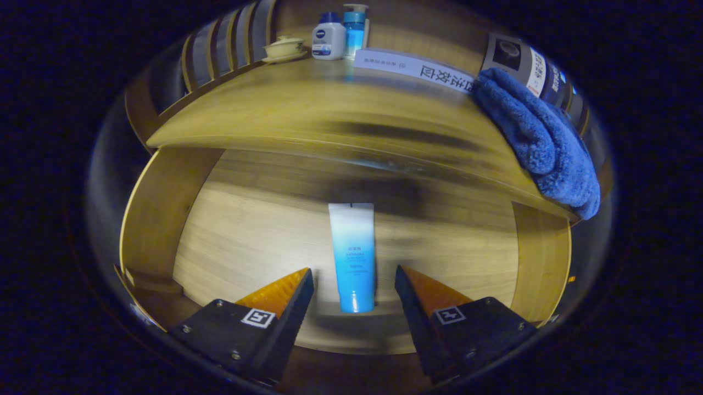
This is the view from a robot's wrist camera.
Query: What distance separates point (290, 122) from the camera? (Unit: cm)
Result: 9.4 cm.
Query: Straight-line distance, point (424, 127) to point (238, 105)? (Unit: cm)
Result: It's about 15.4 cm.
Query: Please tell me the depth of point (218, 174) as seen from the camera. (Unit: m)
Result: 0.211 m.
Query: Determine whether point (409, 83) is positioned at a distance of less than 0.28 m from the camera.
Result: Yes.
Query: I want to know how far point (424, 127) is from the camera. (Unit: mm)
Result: 99 mm.
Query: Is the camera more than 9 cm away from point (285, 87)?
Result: Yes.
